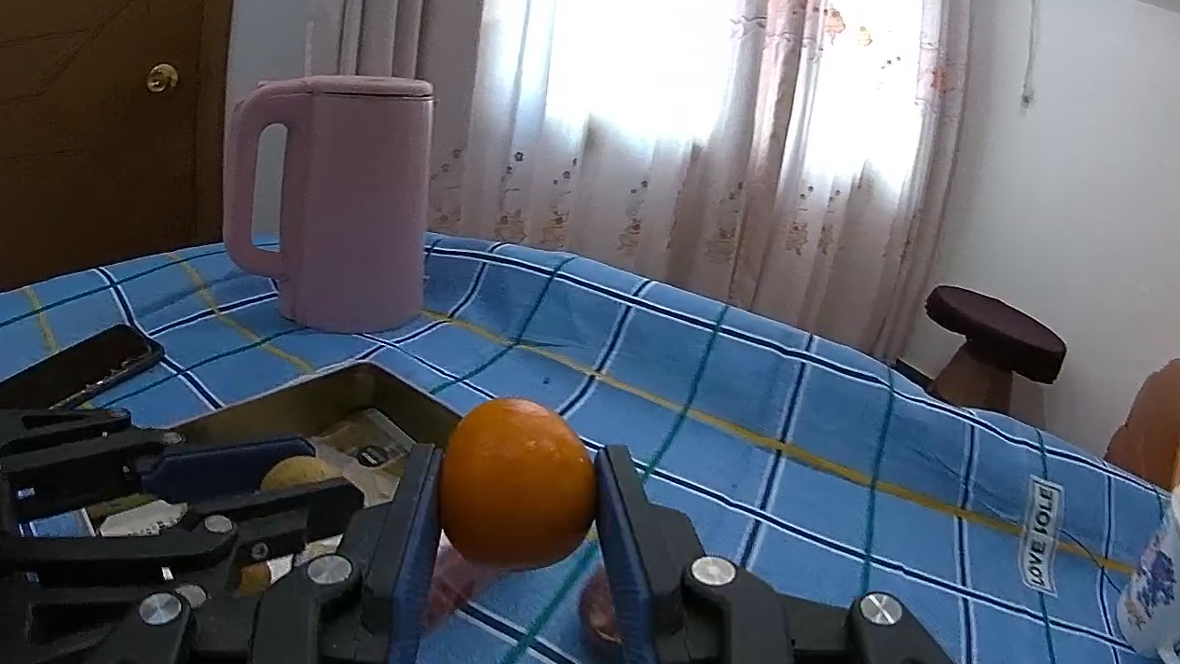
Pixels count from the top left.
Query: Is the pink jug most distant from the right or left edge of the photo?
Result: right
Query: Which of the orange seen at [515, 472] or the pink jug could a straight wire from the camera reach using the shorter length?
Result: the orange
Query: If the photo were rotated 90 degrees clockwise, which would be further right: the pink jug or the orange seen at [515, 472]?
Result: the pink jug
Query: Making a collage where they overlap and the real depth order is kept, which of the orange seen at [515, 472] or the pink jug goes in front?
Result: the orange
